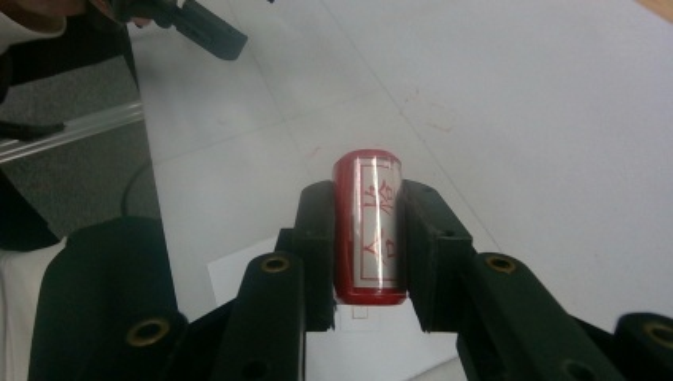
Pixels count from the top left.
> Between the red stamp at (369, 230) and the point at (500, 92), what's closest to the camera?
the red stamp at (369, 230)
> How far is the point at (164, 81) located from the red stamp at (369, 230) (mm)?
290 mm
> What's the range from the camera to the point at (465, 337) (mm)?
73 mm
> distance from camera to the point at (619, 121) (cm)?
27.6 cm
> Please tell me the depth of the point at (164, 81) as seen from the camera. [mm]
308 mm
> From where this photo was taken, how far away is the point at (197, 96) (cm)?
29.8 cm
